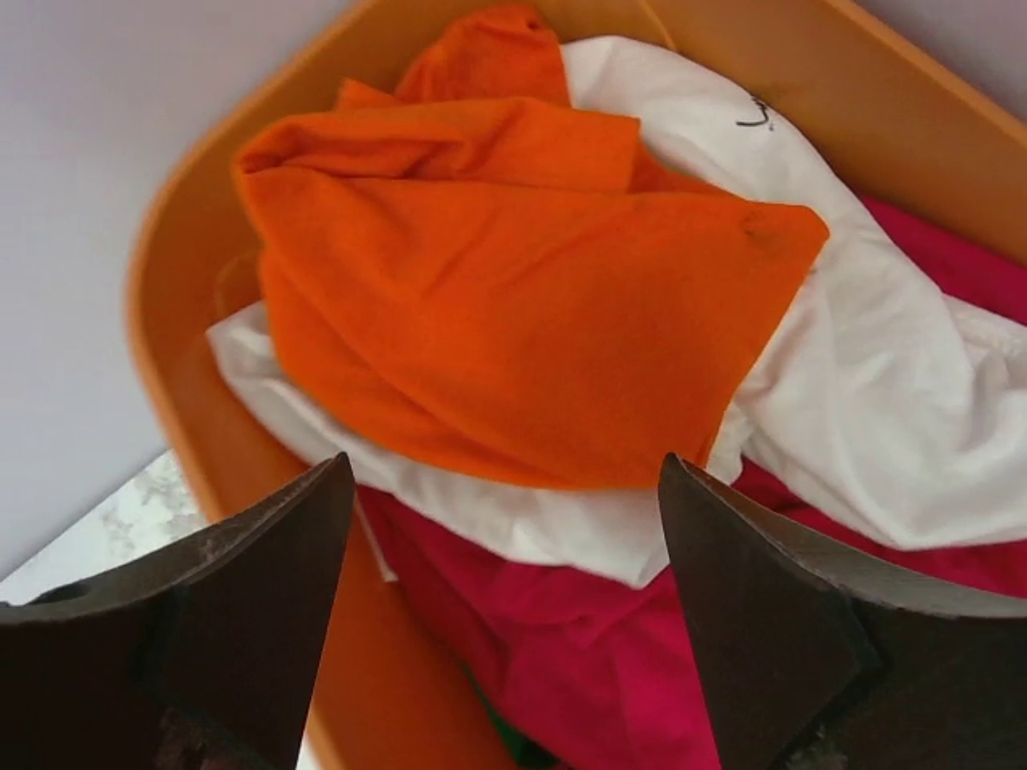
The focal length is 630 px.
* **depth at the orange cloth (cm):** 23
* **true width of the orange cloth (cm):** 18
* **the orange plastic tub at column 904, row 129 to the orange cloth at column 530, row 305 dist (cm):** 14
